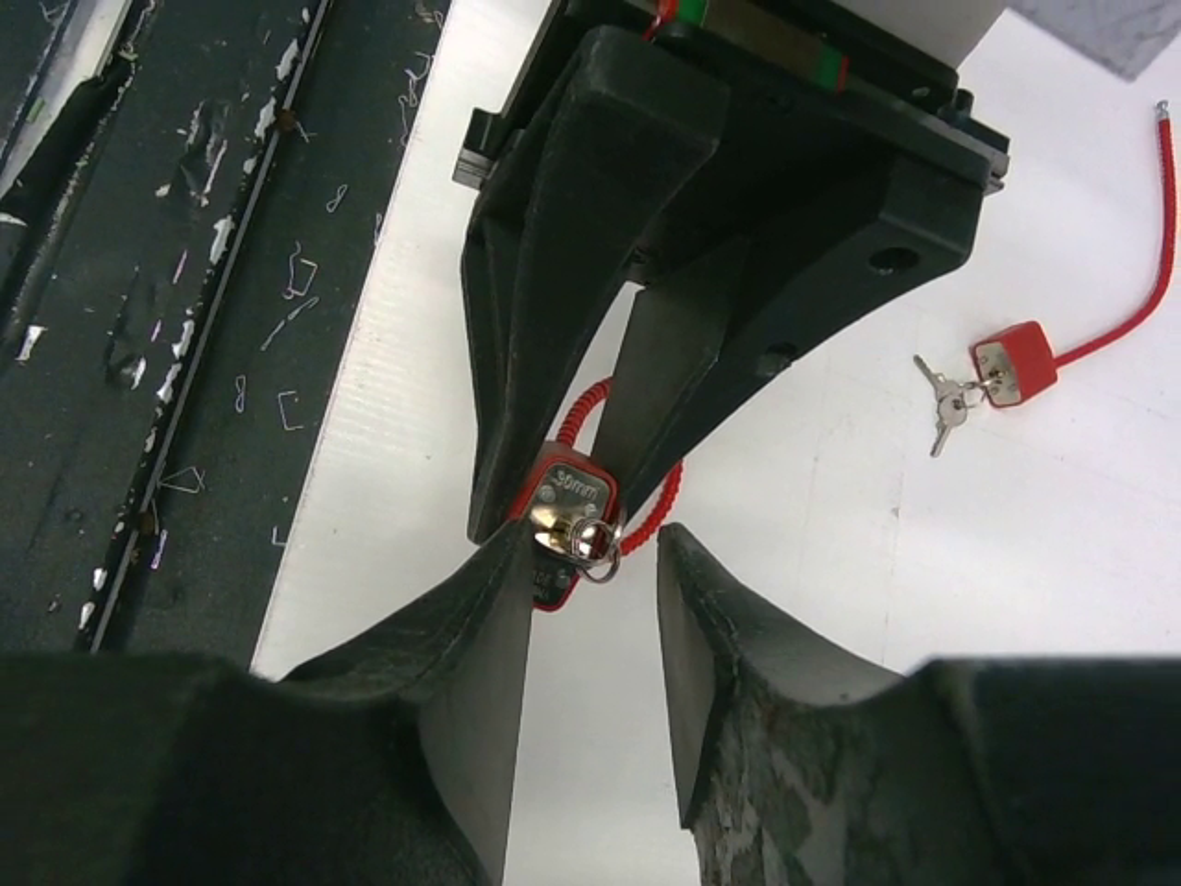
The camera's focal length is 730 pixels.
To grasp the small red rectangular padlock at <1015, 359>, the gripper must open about 3.5 cm.
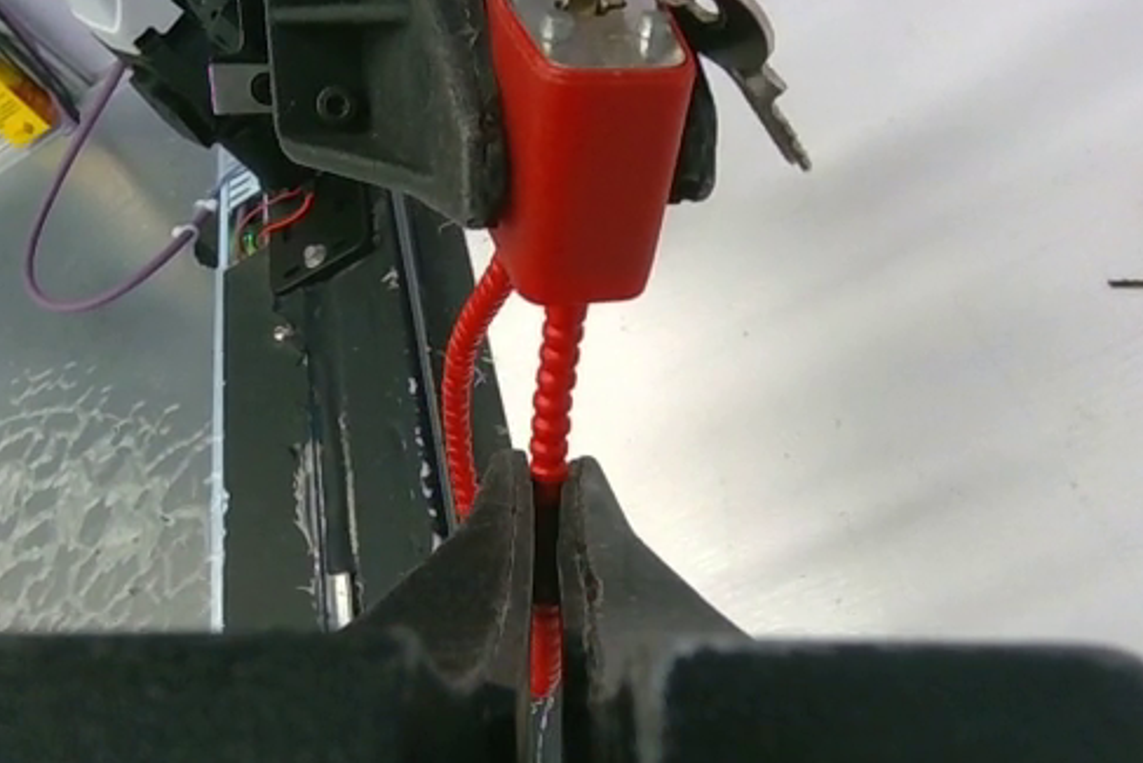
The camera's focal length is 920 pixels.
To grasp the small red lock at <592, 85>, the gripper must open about 1.9 cm.
